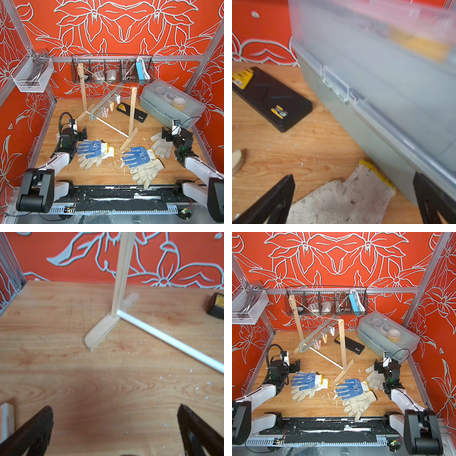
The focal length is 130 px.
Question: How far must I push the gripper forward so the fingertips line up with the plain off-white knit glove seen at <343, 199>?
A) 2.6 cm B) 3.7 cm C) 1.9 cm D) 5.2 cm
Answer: D

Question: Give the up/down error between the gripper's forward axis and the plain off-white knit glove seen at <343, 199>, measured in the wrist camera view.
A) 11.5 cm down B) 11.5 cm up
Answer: A

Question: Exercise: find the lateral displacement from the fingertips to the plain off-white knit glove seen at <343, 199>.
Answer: 1.7 cm to the left

